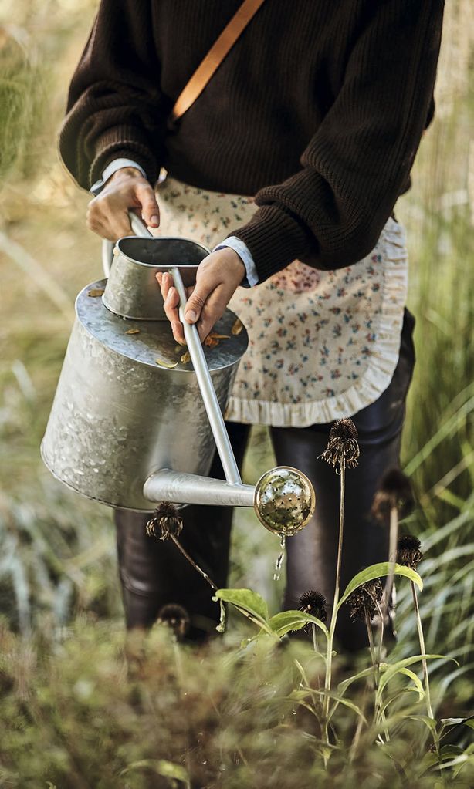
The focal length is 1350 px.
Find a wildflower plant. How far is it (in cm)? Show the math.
Pixel: (360, 609)
Edges: (345, 419), (352, 756)
Size in the image = √((352 - 345)² + (756 - 419)²) = 337 px
Actual size ≈ 39.3 cm
Distance from the camera = focal length · actual size / size in the image = 1350 · 39.3 / 337 = 157.4 cm
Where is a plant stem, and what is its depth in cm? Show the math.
Pixel: (334, 611)
Edges: (325, 760), (343, 457)
Size in the image = √((343 - 325)² + (760 - 457)²) = 304 px
Actual size ≈ 34.7 cm
Distance from the camera = focal length · actual size / size in the image = 1350 · 34.7 / 304 = 154.1 cm
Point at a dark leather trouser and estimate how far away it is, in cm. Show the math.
Pixel: (304, 550)
Edges: (126, 616), (399, 441)
Size in the image = √((399 - 126)² + (616 - 441)²) = 324 px
Actual size ≈ 50.4 cm
Distance from the camera = focal length · actual size / size in the image = 1350 · 50.4 / 324 = 210.0 cm
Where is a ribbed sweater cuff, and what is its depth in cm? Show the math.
Pixel: (273, 240)
Edges: (248, 221), (296, 258)
Size in the image = √((296 - 248)² + (258 - 221)²) = 61 px
Actual size ≈ 8.1 cm
Distance from the camera = focal length · actual size / size in the image = 1350 · 8.1 / 61 = 179.3 cm
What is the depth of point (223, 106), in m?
2.022
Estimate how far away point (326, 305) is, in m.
2.052
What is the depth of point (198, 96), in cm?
204.9
